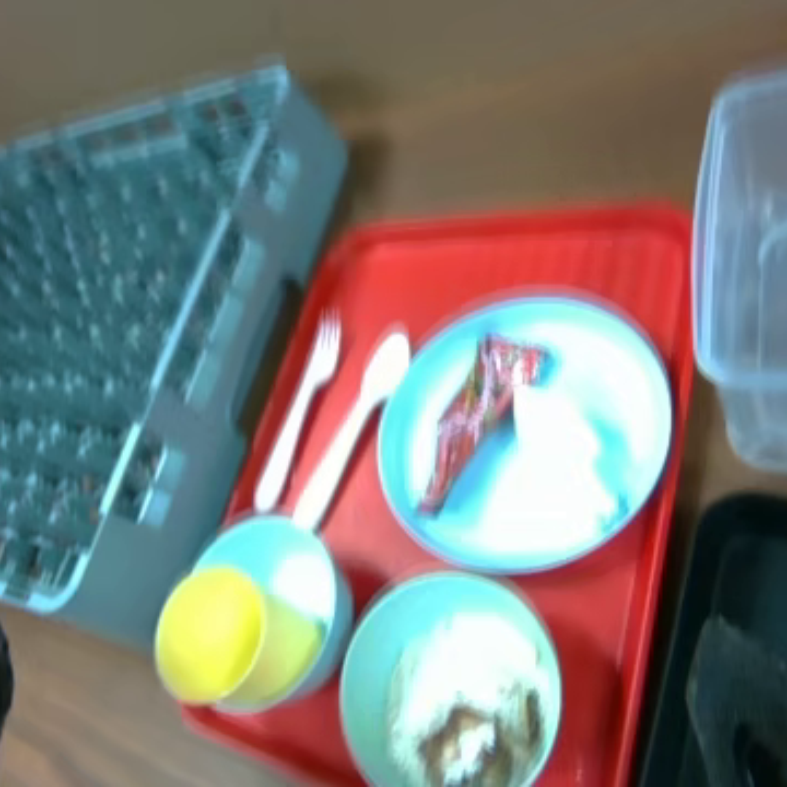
Input: To spot the blue plate at (558, 479) near the end of an edge-to-edge sweep of the photo, should the sweep begin at the left or right edge?
A. left
B. right
Output: A.
Input: If the camera turned toward the blue plate at (558, 479) and badly overshot, from which edge of the view would the blue plate at (558, 479) leave, left or right?
A. right
B. left
Output: B.
